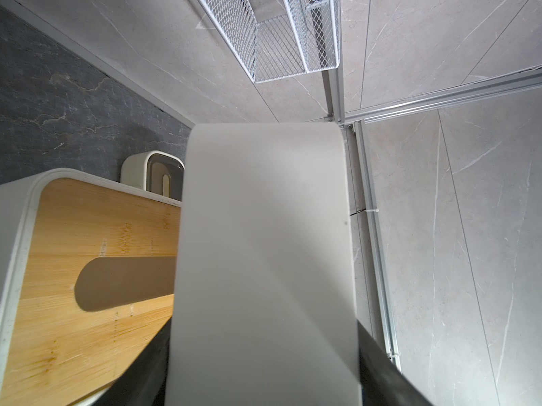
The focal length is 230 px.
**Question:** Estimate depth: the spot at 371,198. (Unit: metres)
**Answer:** 0.676 m, roughly.

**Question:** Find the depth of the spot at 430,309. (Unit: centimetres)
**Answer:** I'd say 62.4 cm.

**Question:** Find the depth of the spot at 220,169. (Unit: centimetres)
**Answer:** Depth: 8.0 cm.

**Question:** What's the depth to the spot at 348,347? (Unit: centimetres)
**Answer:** 7.5 cm from the camera.

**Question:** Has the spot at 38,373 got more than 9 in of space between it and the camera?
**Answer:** no

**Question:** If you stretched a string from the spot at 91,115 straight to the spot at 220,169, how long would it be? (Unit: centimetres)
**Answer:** Around 44.0 cm, point to point.

